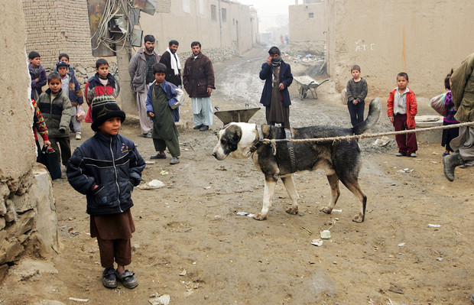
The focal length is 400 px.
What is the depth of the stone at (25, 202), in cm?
333.4
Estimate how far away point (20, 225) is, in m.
3.303
